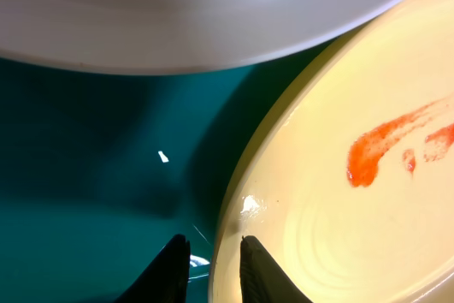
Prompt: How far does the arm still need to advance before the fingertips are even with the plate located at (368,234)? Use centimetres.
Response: 3.6

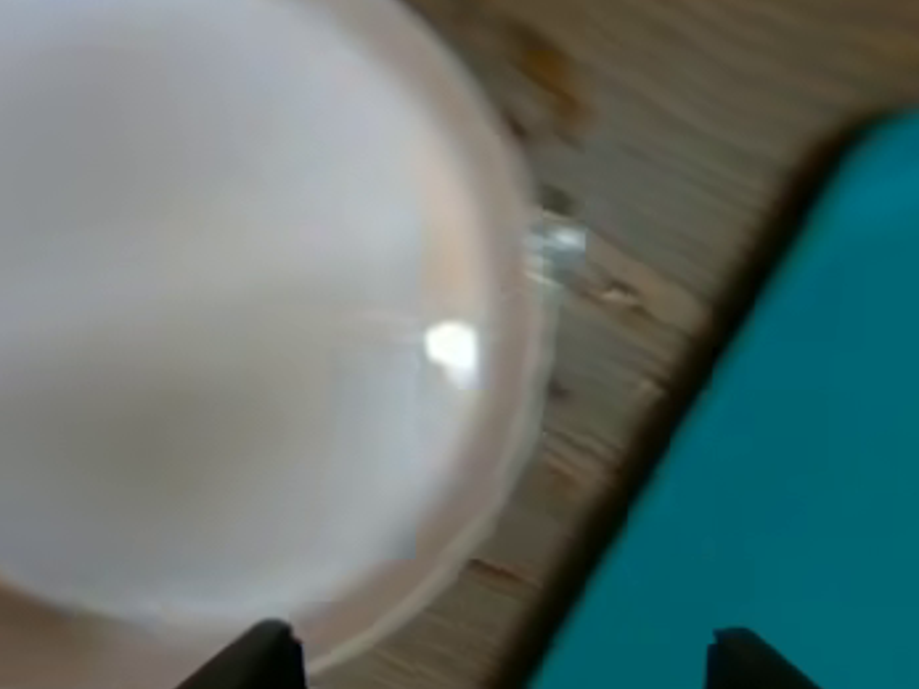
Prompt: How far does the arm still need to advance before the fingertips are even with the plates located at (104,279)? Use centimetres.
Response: 13.5

